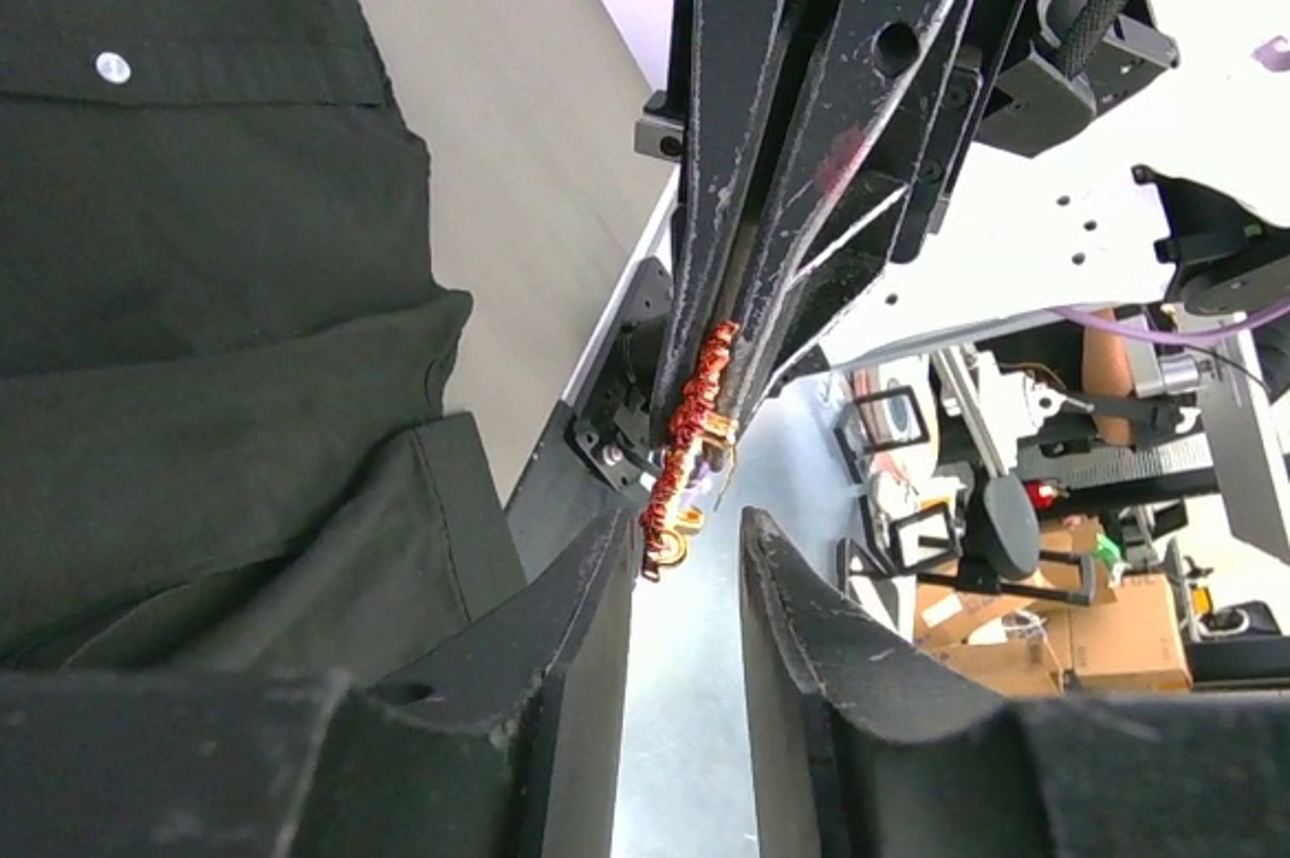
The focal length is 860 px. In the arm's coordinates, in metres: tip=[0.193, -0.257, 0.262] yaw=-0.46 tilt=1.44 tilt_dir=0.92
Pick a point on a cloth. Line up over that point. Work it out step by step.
Cloth: at (216, 469)
Going straight down, the gripper lands at: (681, 527)
Error right in the picture ≈ 0.033 m, after correcting for the viewing angle (in raw pixels, the point is left of the landing spot)
Error up in the picture ≈ 0.083 m
Picture right, in the arm's axes = (cos(yaw), sin(yaw)) = (cos(-0.46), sin(-0.46)) = (0.896, -0.444)
Picture up, in the arm's axes = (-sin(yaw), cos(yaw)) = (0.444, 0.896)
Move = error right · picture right + error up · picture up = 0.033 · (0.896, -0.444) + 0.083 · (0.444, 0.896) = (0.066, 0.060) m
Target = tip + move = (0.193, -0.257) + (0.066, 0.060) = (0.259, -0.197) m
Length of the move = √(0.066² + 0.060²) = 0.089 m
Lined up before moving (within 0.02 m)? 0.089 ≥ 0.02, so no
